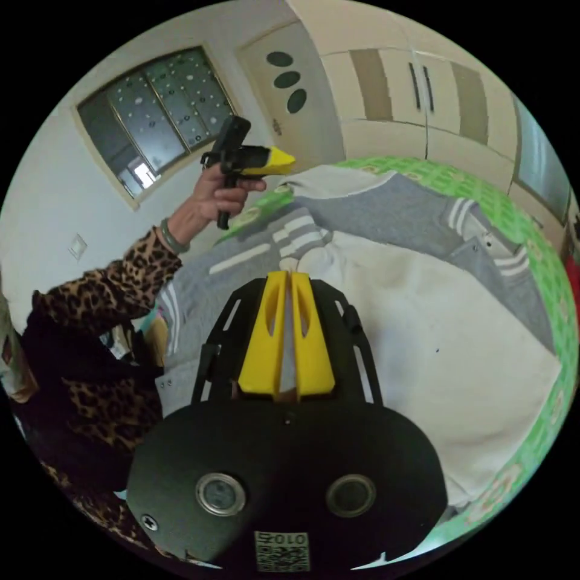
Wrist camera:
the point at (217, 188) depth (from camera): 22.7 cm
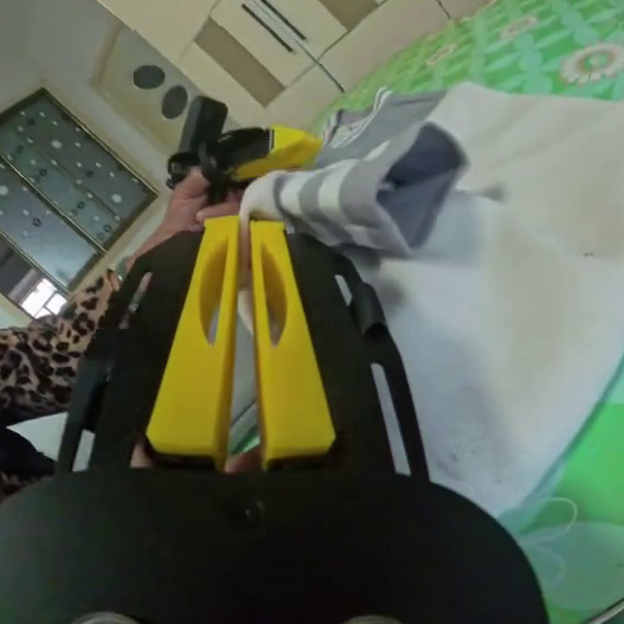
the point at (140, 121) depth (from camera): 206.7 cm
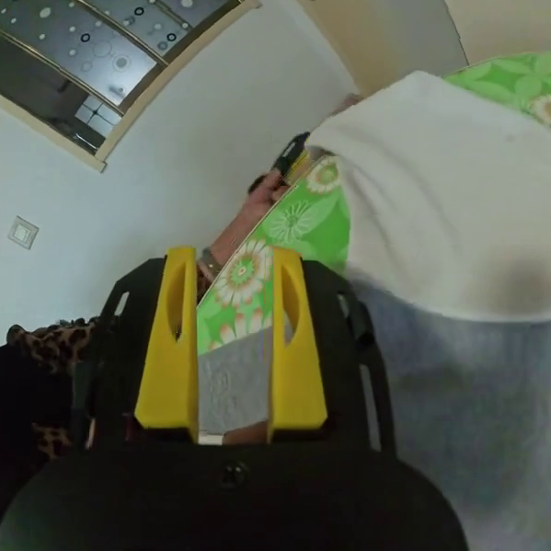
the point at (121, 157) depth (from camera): 126.7 cm
